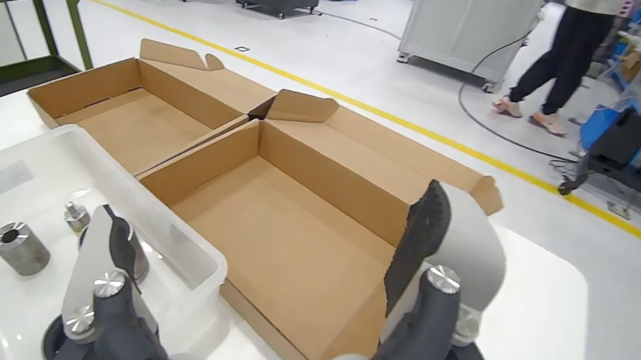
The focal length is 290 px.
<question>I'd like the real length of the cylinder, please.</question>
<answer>About 6.1 cm</answer>
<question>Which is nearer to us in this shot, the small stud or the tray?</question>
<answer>The tray</answer>
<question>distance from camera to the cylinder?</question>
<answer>About 29.1 cm</answer>
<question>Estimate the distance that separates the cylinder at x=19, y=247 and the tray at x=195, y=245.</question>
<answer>About 19.6 cm</answer>
